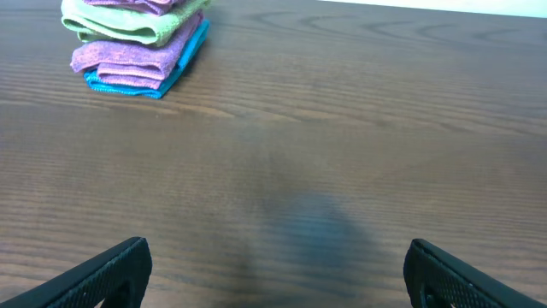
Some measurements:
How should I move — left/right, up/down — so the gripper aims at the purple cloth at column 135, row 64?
15.3cm to the left and 2.8cm up.

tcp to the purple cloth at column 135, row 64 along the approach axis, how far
Approximately 24.1cm.

